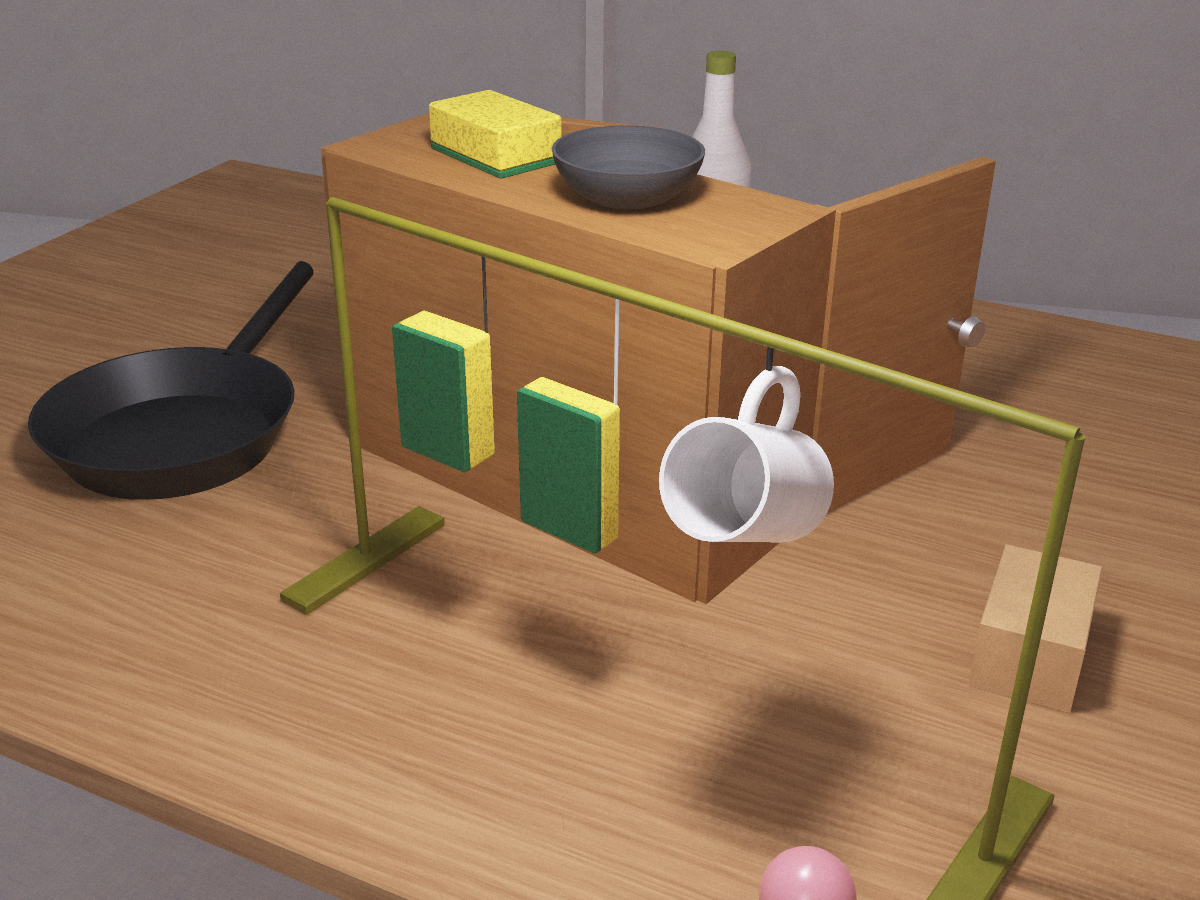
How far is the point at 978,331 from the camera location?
3.898 feet

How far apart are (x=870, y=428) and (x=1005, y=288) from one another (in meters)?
2.365

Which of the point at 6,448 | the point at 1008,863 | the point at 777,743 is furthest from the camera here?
the point at 6,448

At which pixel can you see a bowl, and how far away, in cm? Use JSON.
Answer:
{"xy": [628, 158], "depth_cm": 109.3}

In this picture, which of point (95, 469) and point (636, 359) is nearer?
point (636, 359)

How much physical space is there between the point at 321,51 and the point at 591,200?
2641 mm

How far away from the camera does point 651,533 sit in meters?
1.089

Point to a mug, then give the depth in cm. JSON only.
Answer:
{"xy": [732, 473], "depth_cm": 87.3}

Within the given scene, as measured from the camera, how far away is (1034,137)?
3193mm

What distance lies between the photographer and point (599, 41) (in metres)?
2.507

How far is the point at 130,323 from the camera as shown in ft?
5.001

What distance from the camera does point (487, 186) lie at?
3.549 feet

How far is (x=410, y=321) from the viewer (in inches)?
37.09

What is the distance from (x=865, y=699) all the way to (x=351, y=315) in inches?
22.20

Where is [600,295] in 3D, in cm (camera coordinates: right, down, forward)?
(0.0, -11.6, 102.0)

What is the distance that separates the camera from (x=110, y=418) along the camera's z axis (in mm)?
1330

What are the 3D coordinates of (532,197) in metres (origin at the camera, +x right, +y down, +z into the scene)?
(-0.053, -0.197, 1.061)

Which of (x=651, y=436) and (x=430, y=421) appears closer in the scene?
(x=430, y=421)

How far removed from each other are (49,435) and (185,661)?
354mm
